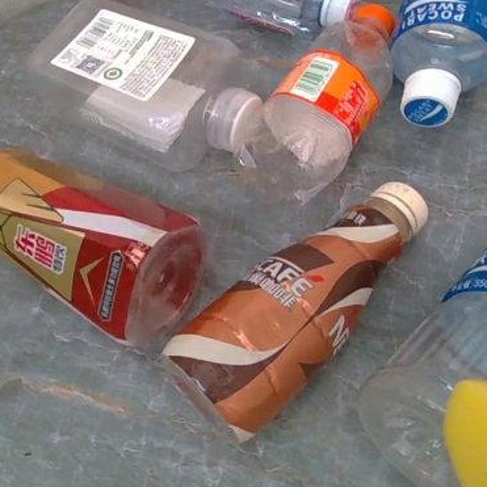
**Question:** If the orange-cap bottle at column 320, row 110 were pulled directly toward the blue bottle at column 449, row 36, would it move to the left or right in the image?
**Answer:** Right.

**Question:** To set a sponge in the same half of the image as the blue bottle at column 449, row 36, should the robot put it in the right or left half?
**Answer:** Right.

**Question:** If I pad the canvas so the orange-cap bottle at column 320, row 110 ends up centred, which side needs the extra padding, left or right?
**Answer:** Right.

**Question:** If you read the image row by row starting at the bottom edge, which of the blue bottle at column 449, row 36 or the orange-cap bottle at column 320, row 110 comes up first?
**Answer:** The orange-cap bottle.

